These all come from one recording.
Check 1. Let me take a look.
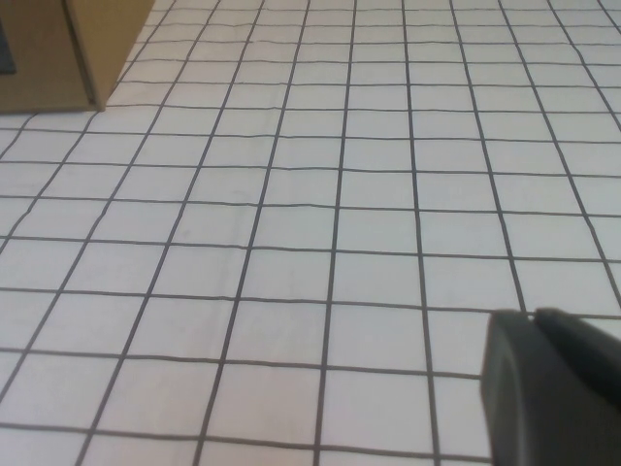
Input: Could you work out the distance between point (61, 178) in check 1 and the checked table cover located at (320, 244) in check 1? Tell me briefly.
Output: Just about 18.3 centimeters.
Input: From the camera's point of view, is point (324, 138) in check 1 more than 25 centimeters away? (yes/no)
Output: yes
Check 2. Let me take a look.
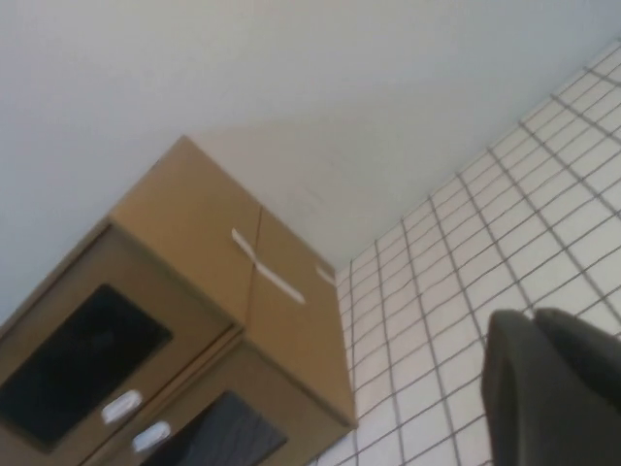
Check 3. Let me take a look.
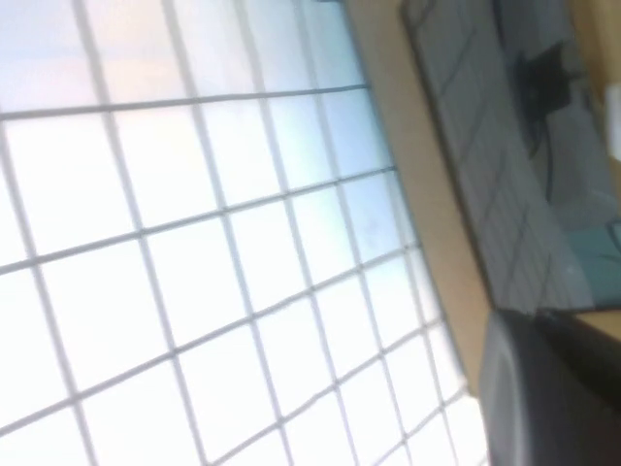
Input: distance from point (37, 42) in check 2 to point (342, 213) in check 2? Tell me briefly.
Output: The distance is about 41.2 centimeters.
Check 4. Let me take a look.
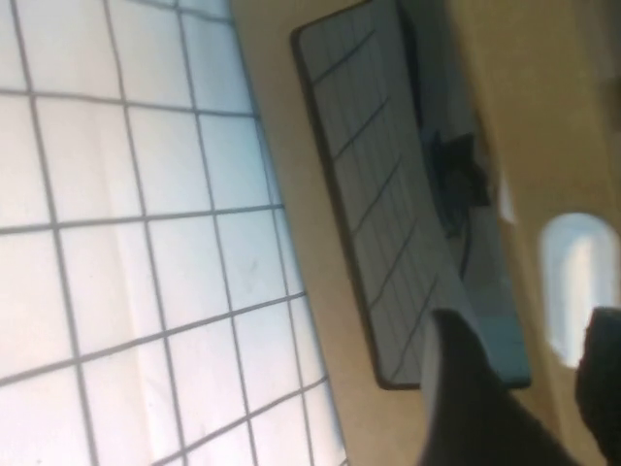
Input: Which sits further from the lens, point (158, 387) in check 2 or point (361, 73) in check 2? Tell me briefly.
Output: Point (361, 73) in check 2 is farther.
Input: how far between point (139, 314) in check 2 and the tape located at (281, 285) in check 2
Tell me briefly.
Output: 17.8 centimeters or so.
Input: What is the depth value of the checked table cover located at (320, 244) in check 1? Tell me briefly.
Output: 33.2 centimeters.
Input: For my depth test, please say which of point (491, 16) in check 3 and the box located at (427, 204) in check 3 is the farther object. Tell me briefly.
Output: The box located at (427, 204) in check 3.
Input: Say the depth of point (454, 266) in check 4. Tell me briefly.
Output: Point (454, 266) in check 4 sits about 27.1 centimeters away.
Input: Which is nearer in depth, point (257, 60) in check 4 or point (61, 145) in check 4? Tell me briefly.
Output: Point (61, 145) in check 4, it seems.
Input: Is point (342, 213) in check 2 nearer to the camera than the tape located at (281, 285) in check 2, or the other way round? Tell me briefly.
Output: It looks like the tape located at (281, 285) in check 2 is nearer.
